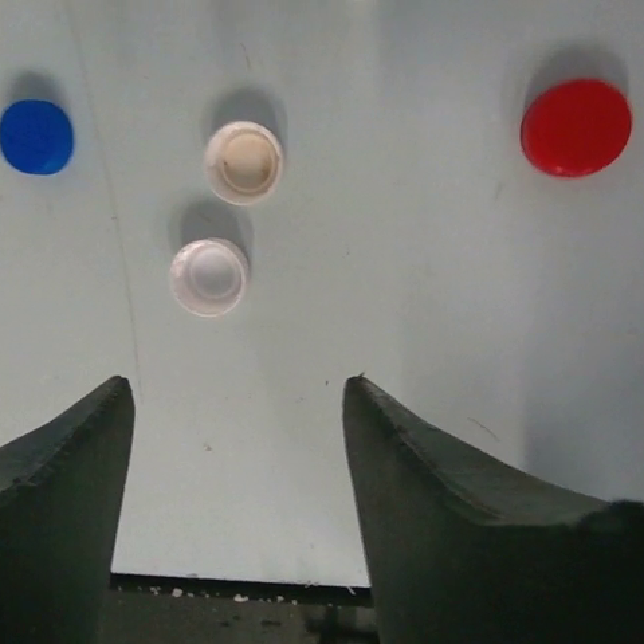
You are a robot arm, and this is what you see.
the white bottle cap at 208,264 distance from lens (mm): 240
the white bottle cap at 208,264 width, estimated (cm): 3.2
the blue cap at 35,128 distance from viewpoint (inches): 9.2
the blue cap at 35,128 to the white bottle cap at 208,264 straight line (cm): 8.9
